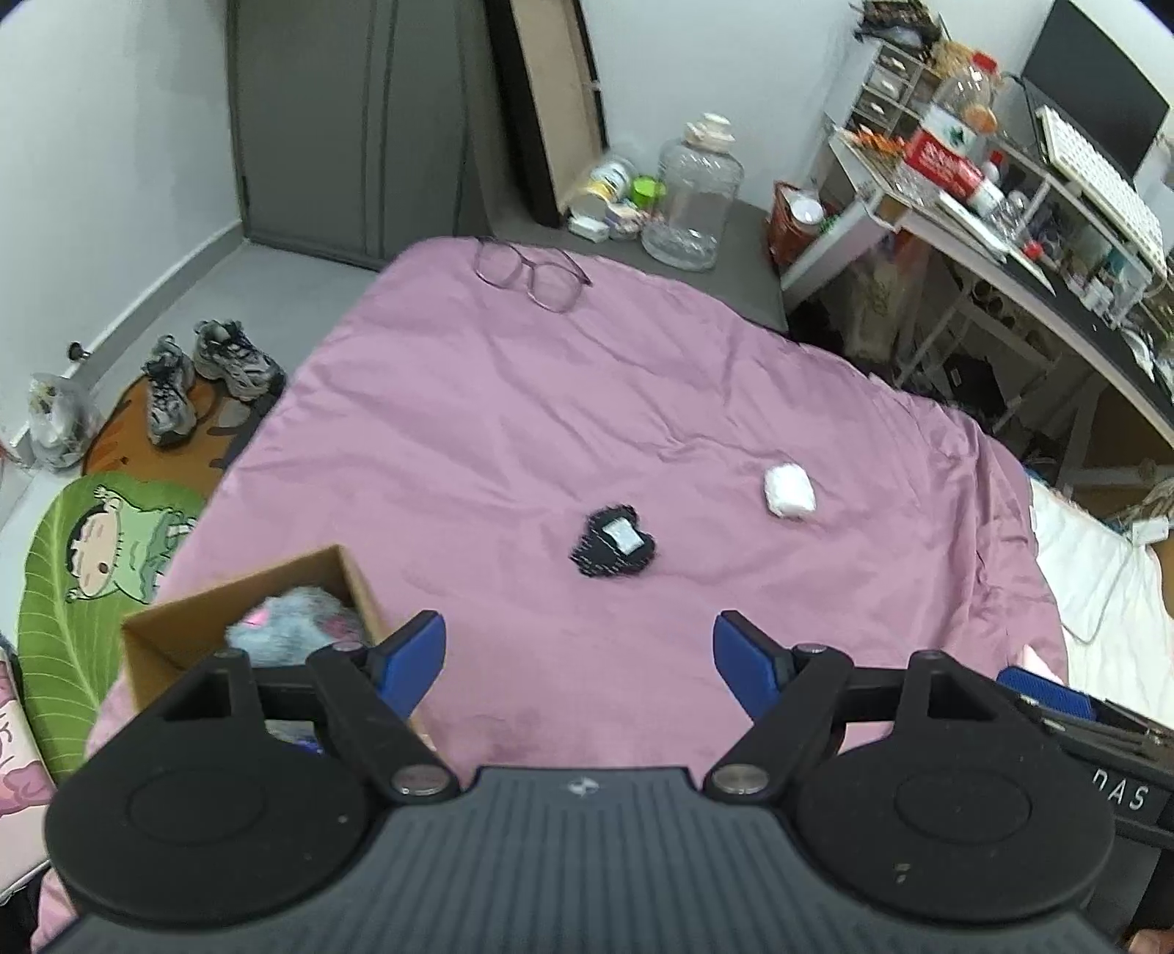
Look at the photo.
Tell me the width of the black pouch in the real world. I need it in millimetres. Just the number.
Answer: 57
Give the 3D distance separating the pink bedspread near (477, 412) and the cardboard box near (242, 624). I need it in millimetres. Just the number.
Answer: 280
